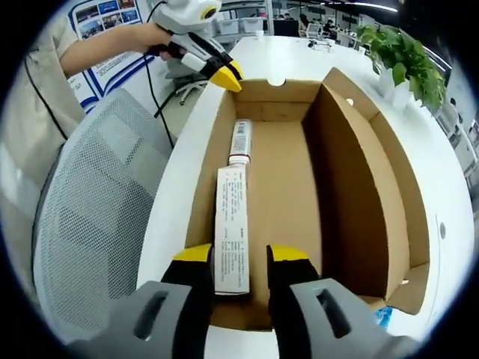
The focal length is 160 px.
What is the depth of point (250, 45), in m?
0.734
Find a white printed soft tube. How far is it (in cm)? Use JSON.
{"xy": [240, 151], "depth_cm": 21.2}
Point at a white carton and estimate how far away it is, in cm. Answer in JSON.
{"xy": [232, 263], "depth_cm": 11.0}
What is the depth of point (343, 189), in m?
0.155
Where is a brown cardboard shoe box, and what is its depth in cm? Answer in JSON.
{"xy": [333, 188], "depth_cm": 17.6}
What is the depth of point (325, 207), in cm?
18.1
